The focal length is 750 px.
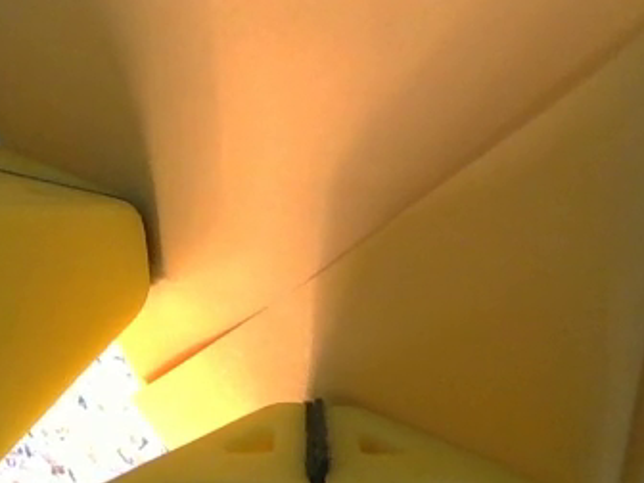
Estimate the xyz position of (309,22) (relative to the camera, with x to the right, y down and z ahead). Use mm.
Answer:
(-1, -24, 80)

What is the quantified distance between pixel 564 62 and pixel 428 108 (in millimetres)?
14

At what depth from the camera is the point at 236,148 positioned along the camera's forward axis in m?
0.090

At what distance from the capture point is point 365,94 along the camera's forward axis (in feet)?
0.258

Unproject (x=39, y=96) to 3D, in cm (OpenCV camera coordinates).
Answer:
(-4.1, -2.1, 10.8)

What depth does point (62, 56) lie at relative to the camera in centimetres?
10.2

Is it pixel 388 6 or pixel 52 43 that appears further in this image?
pixel 52 43

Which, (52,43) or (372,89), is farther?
(52,43)

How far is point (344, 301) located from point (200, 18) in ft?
0.123

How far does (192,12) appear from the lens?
0.087 m

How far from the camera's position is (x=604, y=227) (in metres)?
0.069

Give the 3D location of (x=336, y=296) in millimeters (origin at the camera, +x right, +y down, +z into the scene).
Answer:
(2, 6, 88)

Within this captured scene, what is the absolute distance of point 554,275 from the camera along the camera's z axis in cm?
7.3

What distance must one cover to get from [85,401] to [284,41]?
0.246 ft

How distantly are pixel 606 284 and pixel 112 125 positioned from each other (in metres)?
0.066

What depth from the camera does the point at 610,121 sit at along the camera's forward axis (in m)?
0.065

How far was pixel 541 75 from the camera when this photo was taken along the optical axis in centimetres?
6.8

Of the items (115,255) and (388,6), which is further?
(115,255)

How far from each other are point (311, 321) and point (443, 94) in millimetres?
33

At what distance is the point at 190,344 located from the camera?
0.346 feet
